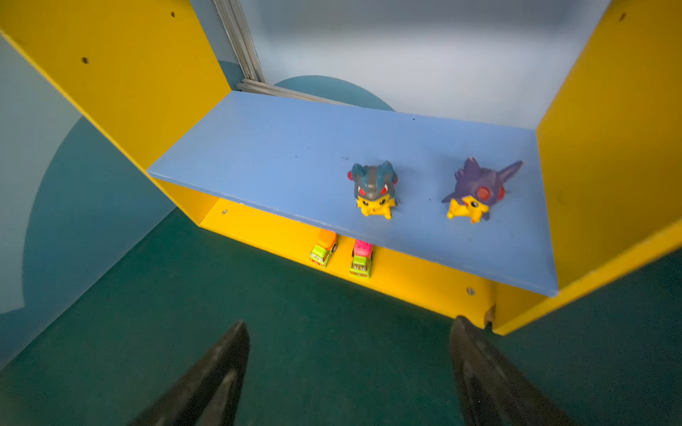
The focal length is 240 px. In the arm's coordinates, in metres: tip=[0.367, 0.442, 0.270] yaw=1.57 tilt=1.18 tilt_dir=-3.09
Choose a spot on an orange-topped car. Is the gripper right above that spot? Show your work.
Orange-topped car: pixel (325, 246)
Going straight down, the gripper lands at: (366, 392)
Error right in the picture ≈ -0.051 m
Error up in the picture ≈ 0.161 m
Picture right, in the arm's axes = (cos(yaw), sin(yaw)) = (cos(1.57), sin(1.57)) = (0.001, 1.000)
Picture up, in the arm's axes = (-sin(yaw), cos(yaw)) = (-1.000, 0.001)
Move = error right · picture right + error up · picture up = -0.051 · (0.001, 1.000) + 0.161 · (-1.000, 0.001) = (-0.161, -0.051) m
Target = tip + move = (0.367, 0.442) + (-0.161, -0.051) = (0.206, 0.391) m
Length of the move = √((-0.161)² + (-0.051)²) = 0.169 m
Lined up (within 0.02 m)? 0.169 ≥ 0.02, so no
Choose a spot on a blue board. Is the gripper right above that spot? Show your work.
Blue board: pixel (271, 153)
Going straight down, the gripper lands at: (366, 392)
Error right in the picture ≈ -0.114 m
Error up in the picture ≈ 0.240 m
Picture right, in the arm's axes = (cos(yaw), sin(yaw)) = (cos(1.57), sin(1.57)) = (0.001, 1.000)
Picture up, in the arm's axes = (-sin(yaw), cos(yaw)) = (-1.000, 0.001)
Move = error right · picture right + error up · picture up = -0.114 · (0.001, 1.000) + 0.240 · (-1.000, 0.001) = (-0.240, -0.114) m
Target = tip + move = (0.367, 0.442) + (-0.240, -0.114) = (0.127, 0.328) m
Length of the move = √((-0.240)² + (-0.114)²) = 0.266 m
Lined up (within 0.02 m)? 0.266 ≥ 0.02, so no
